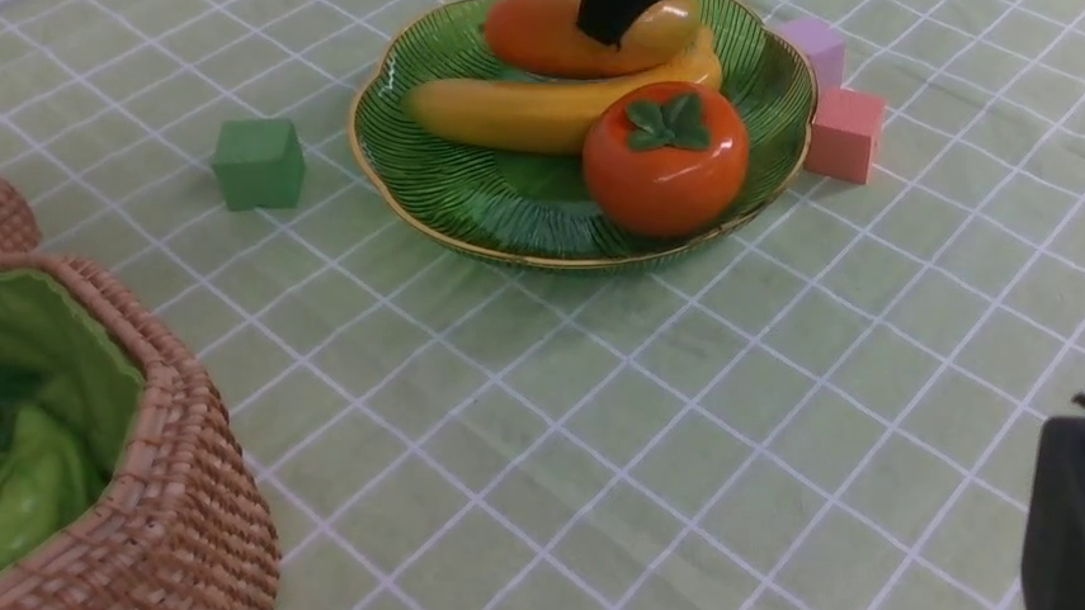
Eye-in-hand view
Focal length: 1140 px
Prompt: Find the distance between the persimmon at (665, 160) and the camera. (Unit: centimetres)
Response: 58.7

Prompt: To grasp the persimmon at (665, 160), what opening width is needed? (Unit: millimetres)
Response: 88

